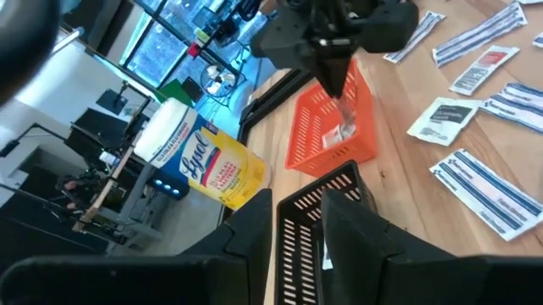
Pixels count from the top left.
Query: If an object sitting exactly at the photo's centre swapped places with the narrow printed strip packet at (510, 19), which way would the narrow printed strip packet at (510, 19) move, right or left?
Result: Left
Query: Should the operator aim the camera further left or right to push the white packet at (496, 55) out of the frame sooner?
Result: Left
